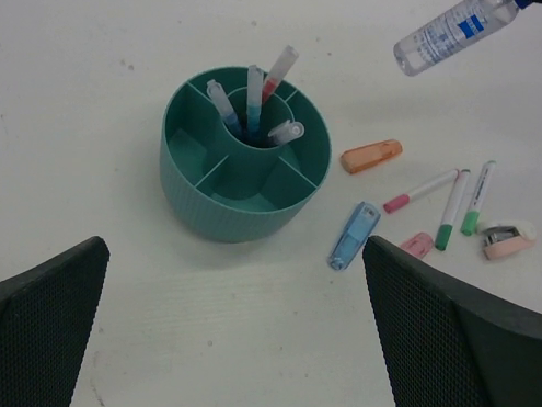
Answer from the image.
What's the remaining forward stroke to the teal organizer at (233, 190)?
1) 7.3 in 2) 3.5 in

1

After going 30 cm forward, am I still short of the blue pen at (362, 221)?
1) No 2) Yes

1

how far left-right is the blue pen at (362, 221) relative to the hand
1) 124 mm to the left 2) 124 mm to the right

2

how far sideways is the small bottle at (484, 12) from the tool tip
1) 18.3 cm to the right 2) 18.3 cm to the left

1

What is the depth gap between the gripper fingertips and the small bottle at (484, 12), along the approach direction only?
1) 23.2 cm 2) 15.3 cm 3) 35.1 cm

1

